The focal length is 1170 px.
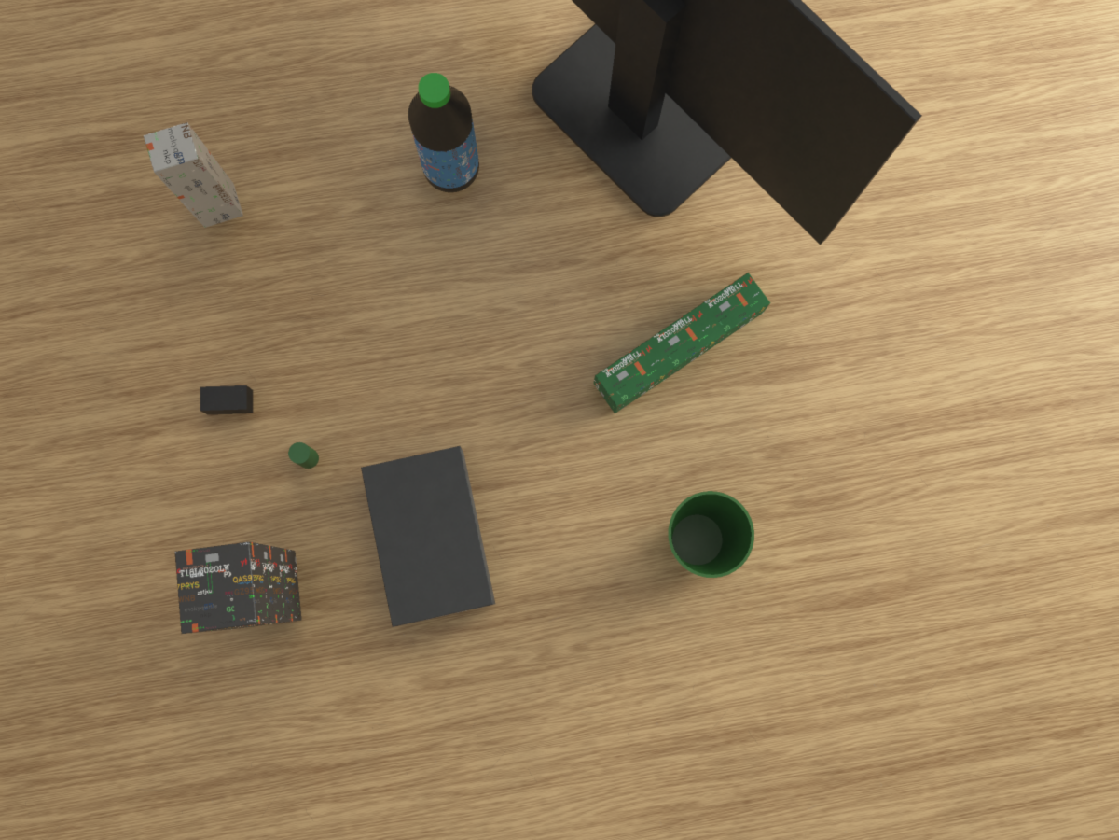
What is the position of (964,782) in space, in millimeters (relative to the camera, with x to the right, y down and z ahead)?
(423, 378, 1217)

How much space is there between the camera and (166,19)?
1.335m

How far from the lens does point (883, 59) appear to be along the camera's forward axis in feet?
4.389

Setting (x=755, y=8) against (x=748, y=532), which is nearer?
(x=755, y=8)

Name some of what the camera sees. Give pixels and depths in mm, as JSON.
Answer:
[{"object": "bottle", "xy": [444, 134], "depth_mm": 1159}]

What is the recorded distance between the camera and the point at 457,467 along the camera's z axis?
120.6 cm

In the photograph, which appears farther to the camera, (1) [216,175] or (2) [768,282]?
(2) [768,282]

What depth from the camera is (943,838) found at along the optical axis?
1.208 meters

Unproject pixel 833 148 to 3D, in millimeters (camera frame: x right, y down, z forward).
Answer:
(242, -239, 1031)

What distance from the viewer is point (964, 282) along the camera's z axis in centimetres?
129.9

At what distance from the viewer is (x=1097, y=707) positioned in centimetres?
123.0

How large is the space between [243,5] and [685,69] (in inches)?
21.21

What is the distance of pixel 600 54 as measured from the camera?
4.344 feet

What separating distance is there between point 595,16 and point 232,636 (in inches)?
29.75

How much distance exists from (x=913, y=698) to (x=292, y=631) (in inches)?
25.94

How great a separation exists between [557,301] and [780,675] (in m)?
0.468

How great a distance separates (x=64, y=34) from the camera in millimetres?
1331
